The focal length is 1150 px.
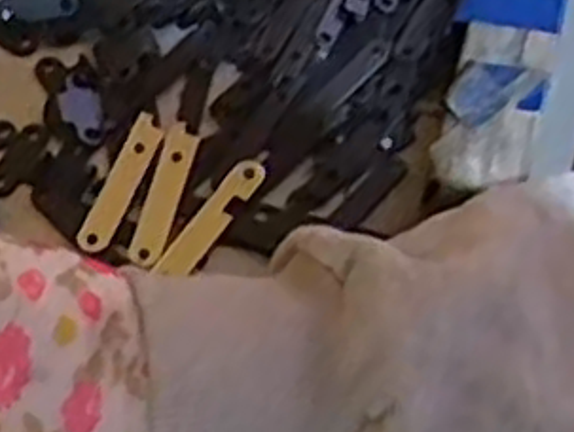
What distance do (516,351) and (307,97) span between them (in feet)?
0.46

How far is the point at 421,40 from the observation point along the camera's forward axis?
0.41 meters

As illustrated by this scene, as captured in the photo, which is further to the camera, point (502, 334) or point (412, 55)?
point (412, 55)

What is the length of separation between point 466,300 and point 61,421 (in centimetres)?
10.0

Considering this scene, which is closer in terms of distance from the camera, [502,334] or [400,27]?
[502,334]

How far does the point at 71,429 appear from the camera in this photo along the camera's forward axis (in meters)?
0.26

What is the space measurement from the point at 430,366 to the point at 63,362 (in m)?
0.09

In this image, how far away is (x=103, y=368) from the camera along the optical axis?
0.858 ft

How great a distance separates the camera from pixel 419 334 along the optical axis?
274 mm

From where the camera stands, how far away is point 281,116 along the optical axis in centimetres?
39.2

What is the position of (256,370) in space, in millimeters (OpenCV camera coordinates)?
(-7, 37, 275)

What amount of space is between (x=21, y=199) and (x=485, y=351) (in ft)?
0.55

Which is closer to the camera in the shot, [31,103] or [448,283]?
[448,283]

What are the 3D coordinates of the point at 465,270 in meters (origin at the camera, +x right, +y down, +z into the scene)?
(0.042, 0.013, 0.283)

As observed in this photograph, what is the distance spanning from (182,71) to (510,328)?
6.60 inches

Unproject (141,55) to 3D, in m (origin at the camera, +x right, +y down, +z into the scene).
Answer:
(-0.051, -0.056, 0.398)

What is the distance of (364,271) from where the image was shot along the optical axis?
284 millimetres

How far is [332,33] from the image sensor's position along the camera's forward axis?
0.41 metres

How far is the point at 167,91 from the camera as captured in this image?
1.304 ft

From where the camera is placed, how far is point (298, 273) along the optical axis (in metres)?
0.30

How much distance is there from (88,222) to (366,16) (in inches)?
4.82
